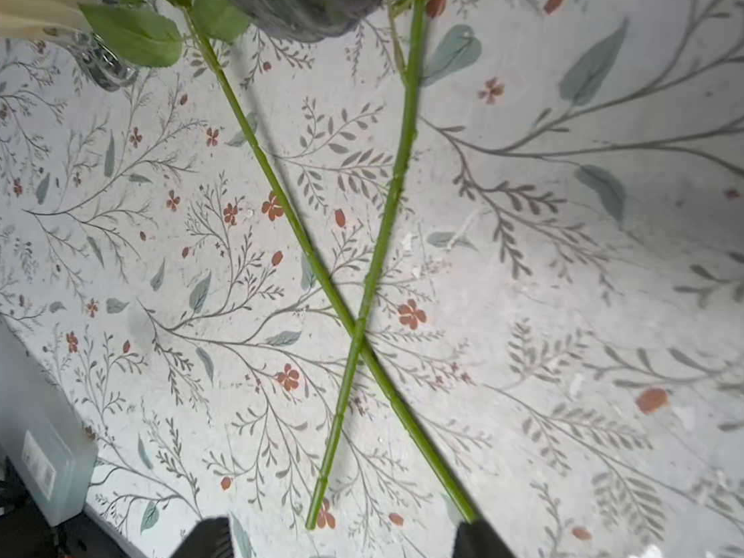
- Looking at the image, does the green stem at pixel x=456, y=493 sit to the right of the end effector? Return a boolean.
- true
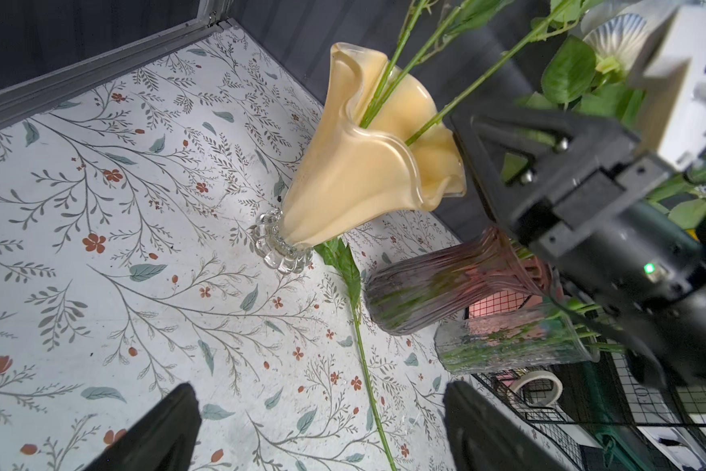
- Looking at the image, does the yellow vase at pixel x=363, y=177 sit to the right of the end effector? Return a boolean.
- true
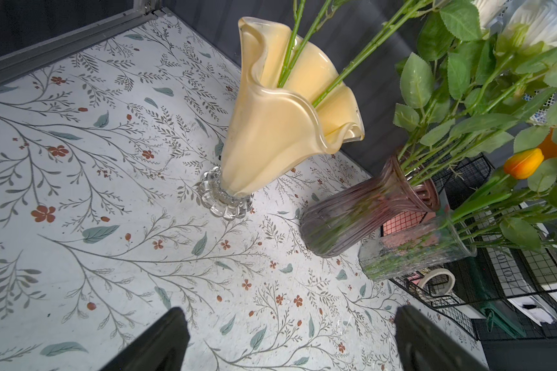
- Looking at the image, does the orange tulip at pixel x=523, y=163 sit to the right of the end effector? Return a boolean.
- true
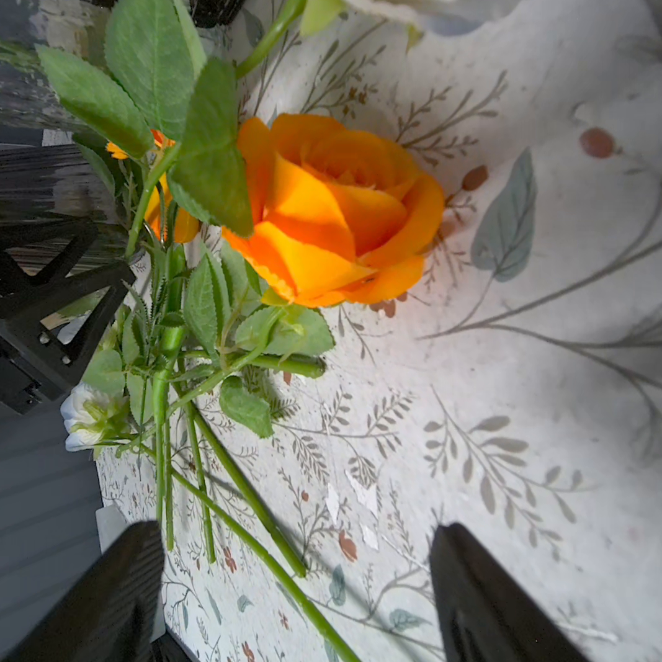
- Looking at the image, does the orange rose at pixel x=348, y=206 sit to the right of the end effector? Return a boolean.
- true
